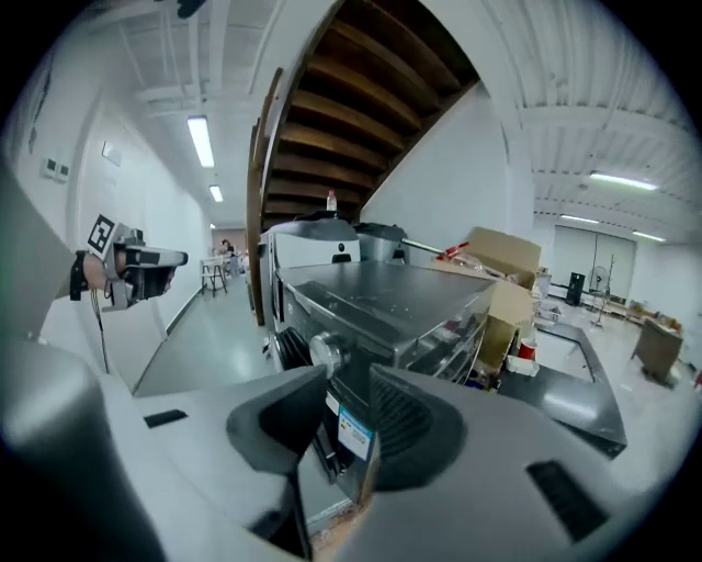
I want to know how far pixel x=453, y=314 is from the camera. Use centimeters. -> 21.1 centimeters
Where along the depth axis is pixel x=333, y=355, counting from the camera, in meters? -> 0.204 meters
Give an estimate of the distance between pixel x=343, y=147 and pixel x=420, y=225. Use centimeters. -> 101.1 centimeters
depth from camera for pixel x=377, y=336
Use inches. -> 6.5 inches
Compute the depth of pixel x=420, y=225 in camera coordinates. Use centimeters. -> 150.7 centimeters
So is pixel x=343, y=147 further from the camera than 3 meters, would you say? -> no
